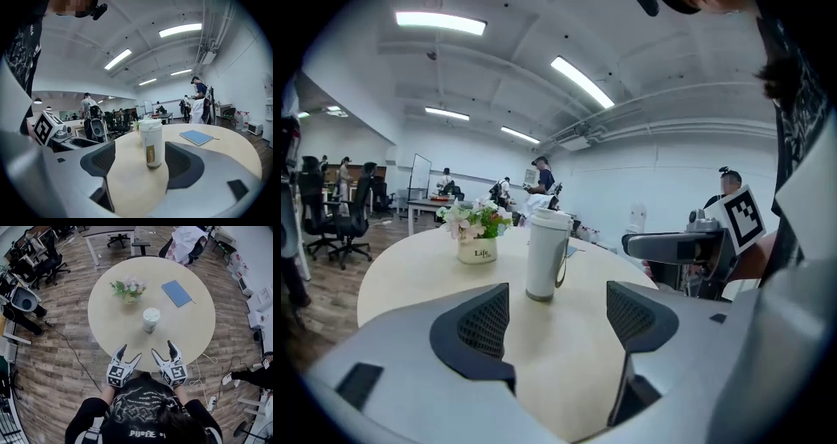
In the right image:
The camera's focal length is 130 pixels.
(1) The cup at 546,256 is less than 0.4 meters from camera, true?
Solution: Yes
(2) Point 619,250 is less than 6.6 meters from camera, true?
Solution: Yes
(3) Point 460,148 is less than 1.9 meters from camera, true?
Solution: No
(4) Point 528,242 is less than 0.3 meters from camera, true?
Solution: No
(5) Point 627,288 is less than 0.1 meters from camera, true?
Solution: Yes
